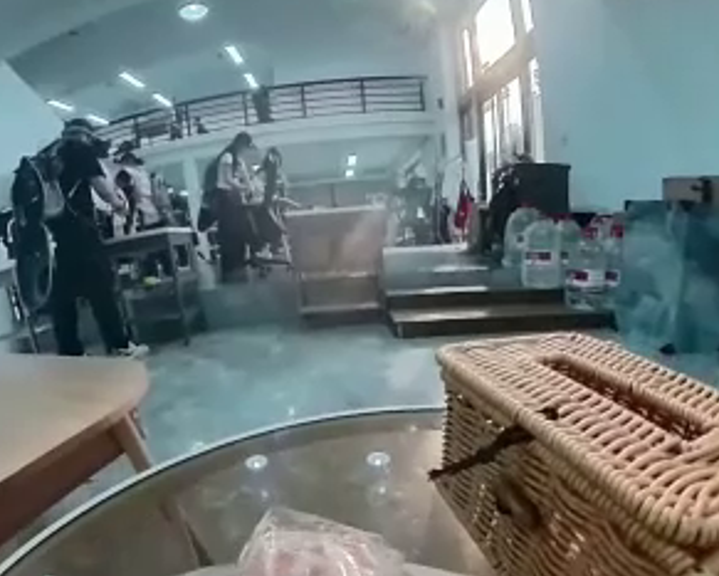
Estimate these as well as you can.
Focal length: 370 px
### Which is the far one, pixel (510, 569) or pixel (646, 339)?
Comparing how far pixel (510, 569) and pixel (646, 339) are from the camera, the farther is pixel (646, 339).

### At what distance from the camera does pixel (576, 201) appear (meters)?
The distance between the lens and pixel (576, 201) is 3.46 m.

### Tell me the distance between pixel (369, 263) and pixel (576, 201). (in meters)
A string stretched from pixel (369, 263) to pixel (576, 201) would measure 2.30 m.

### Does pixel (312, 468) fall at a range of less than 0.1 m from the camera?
No.

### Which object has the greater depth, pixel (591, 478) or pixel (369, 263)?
Checking pixel (591, 478) against pixel (369, 263), the farther from the camera turns out to be pixel (369, 263).

